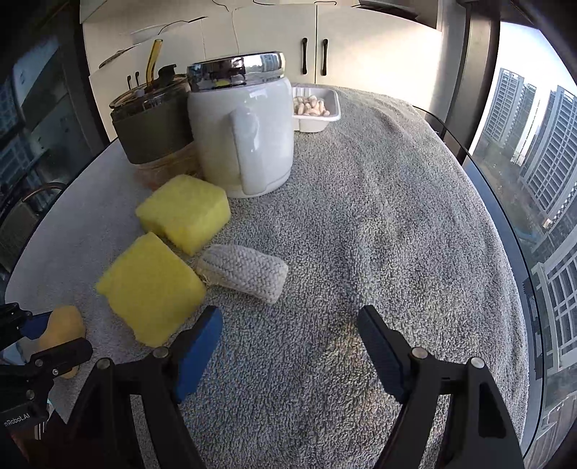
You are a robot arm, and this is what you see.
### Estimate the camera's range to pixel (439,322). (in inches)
4.6 in

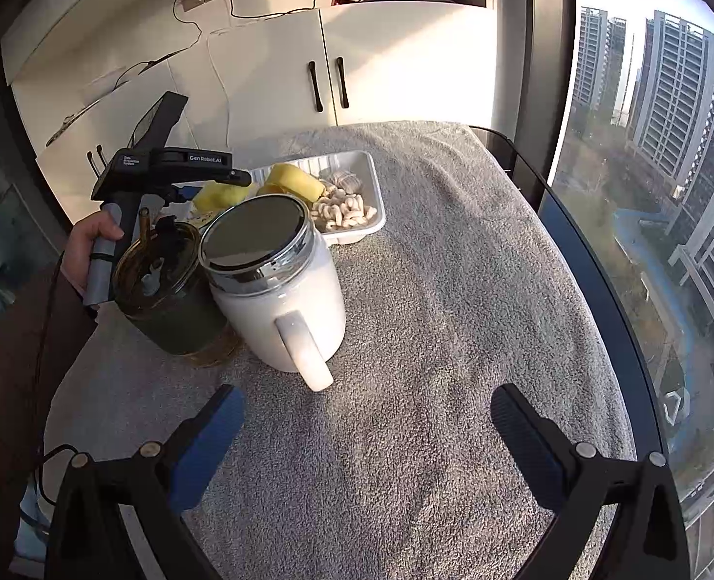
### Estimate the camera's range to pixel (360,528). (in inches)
6.1 in

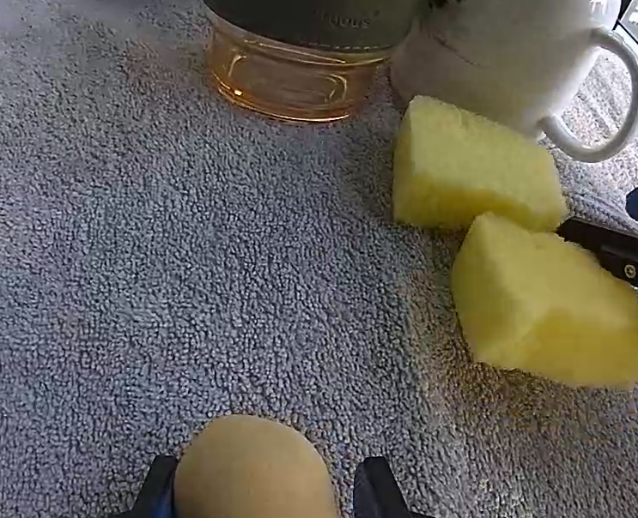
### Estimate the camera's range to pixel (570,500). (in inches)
5.5 in

